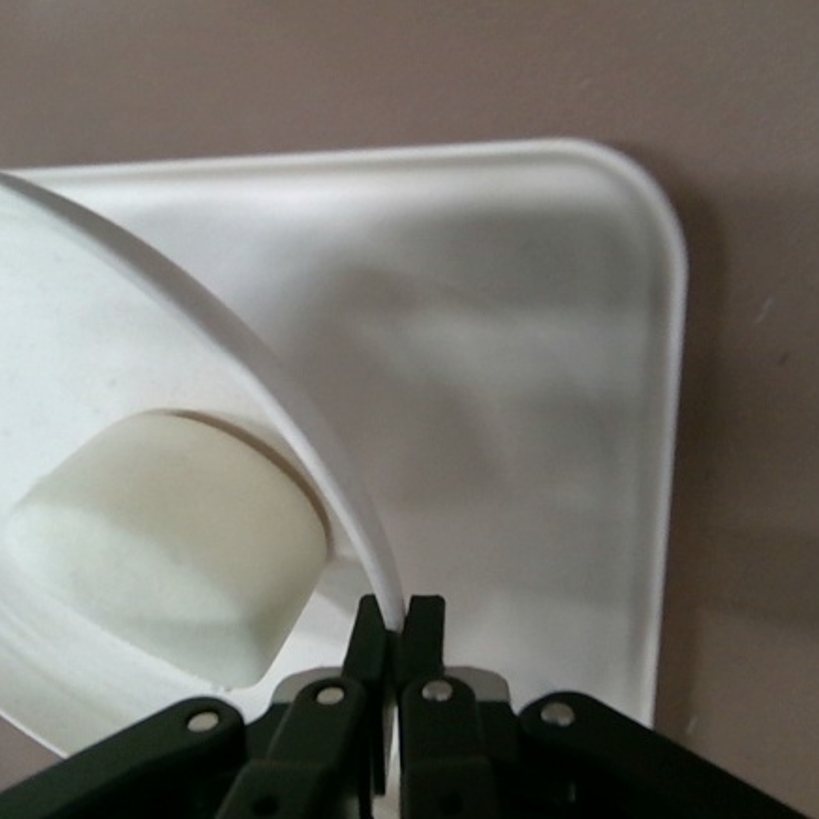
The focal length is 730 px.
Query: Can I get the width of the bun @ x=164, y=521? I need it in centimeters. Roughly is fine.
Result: 6 cm
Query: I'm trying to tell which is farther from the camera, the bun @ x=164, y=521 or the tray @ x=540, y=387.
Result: The tray
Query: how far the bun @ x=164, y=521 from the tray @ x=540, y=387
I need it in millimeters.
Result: 105 mm
